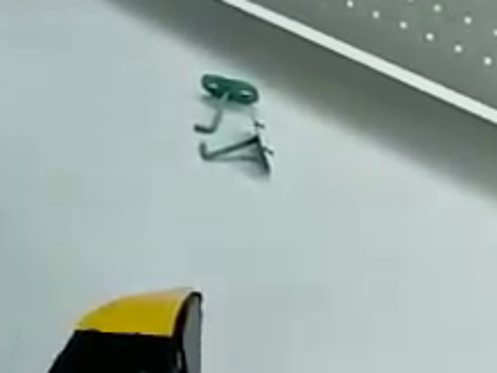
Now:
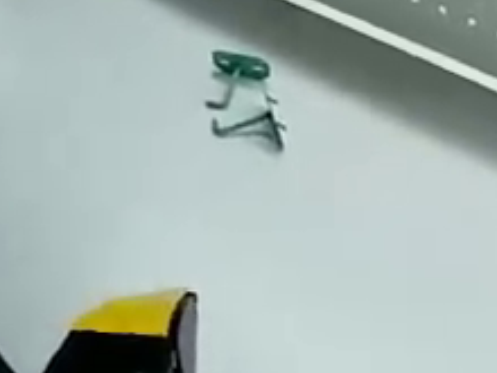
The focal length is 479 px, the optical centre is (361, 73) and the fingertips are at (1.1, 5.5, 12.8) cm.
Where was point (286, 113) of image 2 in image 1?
[273, 138]
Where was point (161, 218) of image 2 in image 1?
[149, 237]
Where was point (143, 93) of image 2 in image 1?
[132, 115]
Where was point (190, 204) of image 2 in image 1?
[178, 225]
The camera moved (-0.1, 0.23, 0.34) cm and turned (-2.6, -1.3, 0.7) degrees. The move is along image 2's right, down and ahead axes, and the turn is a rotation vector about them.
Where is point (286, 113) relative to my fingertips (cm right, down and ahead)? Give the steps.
Same point in image 1: (273, 138)
Lens distortion: small
With the camera's turn undone = (273, 138) rotated by (2.6, 1.3, -0.7) degrees = (285, 117)
Disparity in y = 117 - 113 = 4 px, too small to triangulate
Estimated depth ≈ 32.7 cm
Right of the camera = (x - centre x) * depth / focal length = (286 - 361) * 32.7 / 479 = -5.1 cm
Down from the camera = (y - centre y) * depth / focal length = (113 - 73) * 32.7 / 479 = 2.7 cm
Offset = (right, down, depth) - fingertips = (-5.1, 2.7, 32.7) - (1.1, 5.5, 12.8) = (-6.2, -2.8, 19.9) cm
Would closing now pinch that exact spot? no
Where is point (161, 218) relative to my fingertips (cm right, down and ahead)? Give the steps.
Same point in image 1: (149, 237)
Lens distortion: too large to triangulate
Estimated depth ≈ 23.9 cm
Right of the camera ≈ -11.0 cm
Down from the camera ≈ 8.0 cm
Offset = (right, down, depth) - fingertips = (-11.0, 8.0, 23.9) - (1.1, 5.5, 12.8) = (-12.1, 2.5, 11.1) cm
Would closing now pinch that exact spot? no
